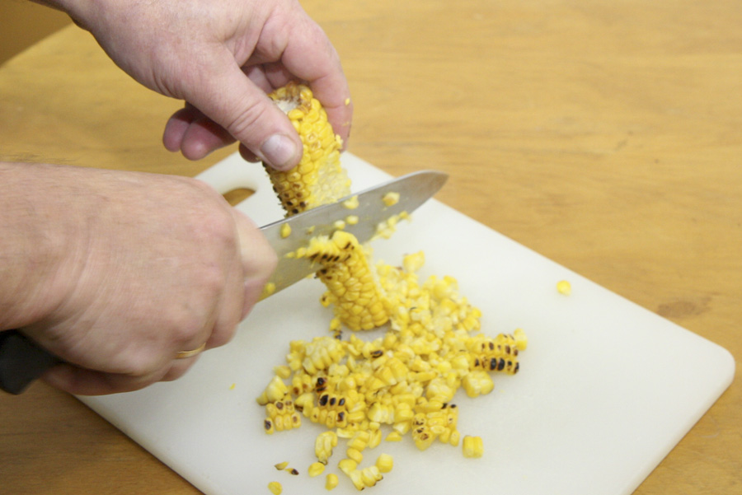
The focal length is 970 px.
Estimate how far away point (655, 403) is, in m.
0.540
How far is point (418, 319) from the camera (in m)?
0.573
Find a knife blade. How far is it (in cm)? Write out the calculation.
Position in the image: (340, 213)
Edge pixels: (269, 279), (442, 172)
Size in the image = √((442 − 269)² + (279 − 172)²) = 203 px
True size ≈ 11.5 cm
Distance from the camera = focal length × true size / size in the image = 970 × 11.5 / 203 = 55.0 cm
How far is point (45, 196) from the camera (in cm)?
40.4
